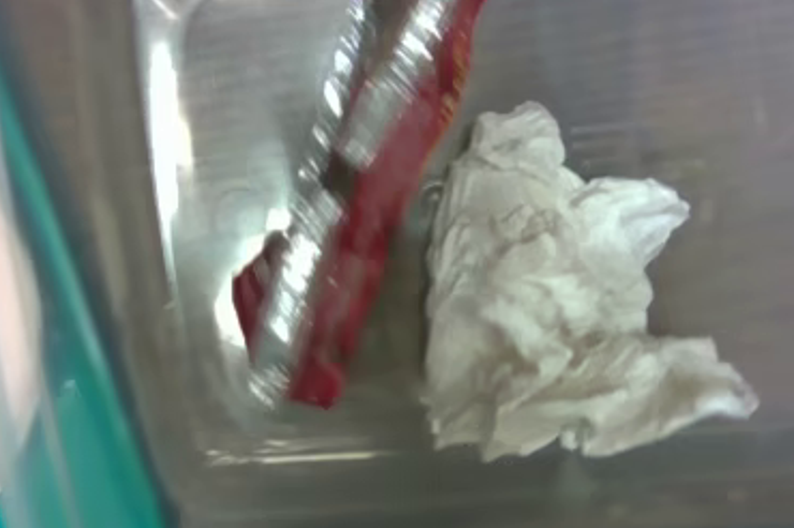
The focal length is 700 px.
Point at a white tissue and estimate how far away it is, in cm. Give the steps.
Pixel: (552, 372)
Edges: (511, 114), (605, 453)
Size in pixels = √((605 - 511)² + (453 - 114)²) = 352 px
True size ≈ 9.4 cm
Distance from the camera = focal length × true size / size in pixels = 700 × 9.4 / 352 = 18.7 cm
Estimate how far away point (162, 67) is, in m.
0.20
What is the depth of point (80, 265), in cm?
22.0
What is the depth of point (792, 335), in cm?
21.5
